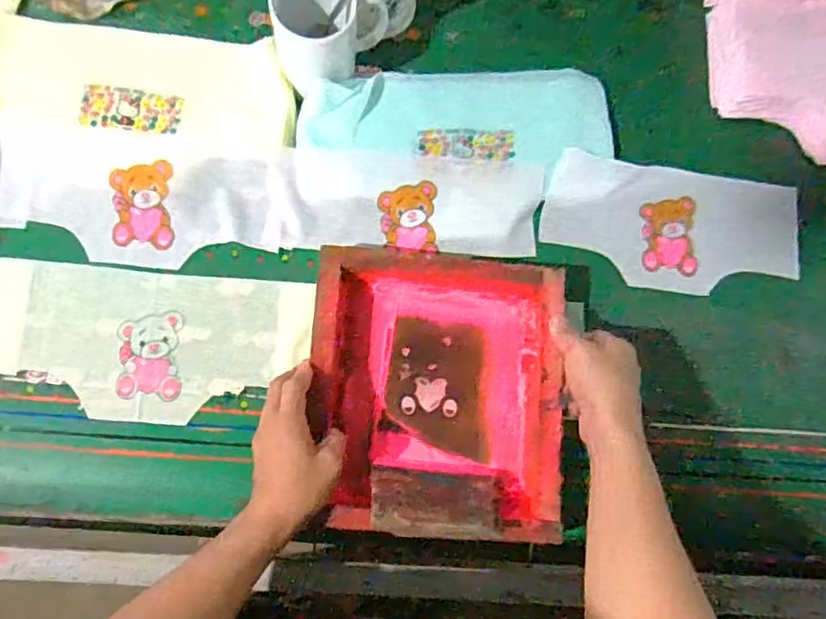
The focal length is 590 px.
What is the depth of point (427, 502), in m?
0.52
